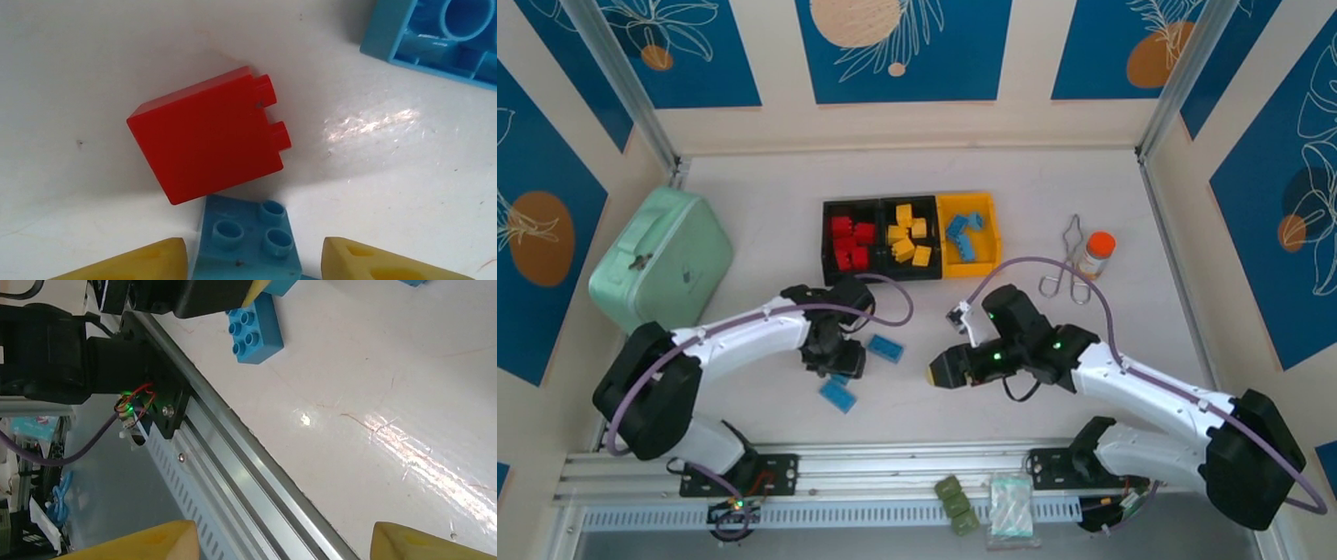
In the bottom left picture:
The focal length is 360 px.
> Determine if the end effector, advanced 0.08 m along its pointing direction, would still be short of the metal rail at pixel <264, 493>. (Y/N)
Y
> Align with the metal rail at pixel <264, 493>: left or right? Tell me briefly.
Left, I think.
